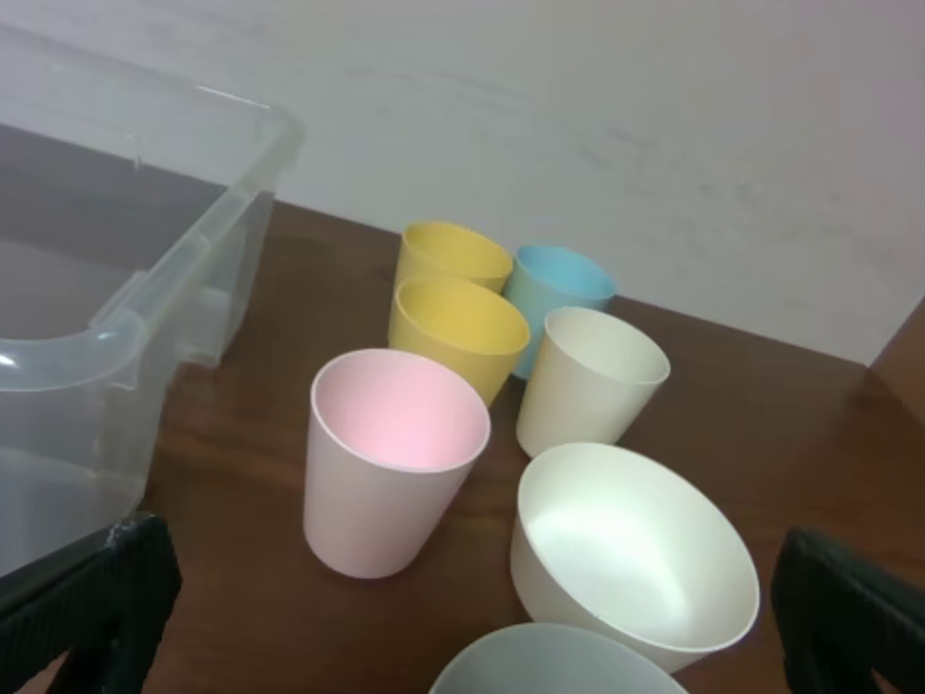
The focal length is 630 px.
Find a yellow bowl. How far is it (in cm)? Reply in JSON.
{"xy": [455, 324], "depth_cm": 37.1}
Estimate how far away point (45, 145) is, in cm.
37.5
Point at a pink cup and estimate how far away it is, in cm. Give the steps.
Position in the image: (399, 430)
Edge pixels: (389, 573), (403, 354)
Size in pixels = sqrt((403 - 389)^2 + (573 - 354)^2) = 219 px
Physical size ≈ 9.9 cm
Distance = focal length * physical size / size in pixels = 630 * 9.9 / 219 = 28.5 cm
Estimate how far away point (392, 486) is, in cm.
23.5
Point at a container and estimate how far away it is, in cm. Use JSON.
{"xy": [631, 561], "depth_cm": 34.0}
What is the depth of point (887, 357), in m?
0.67
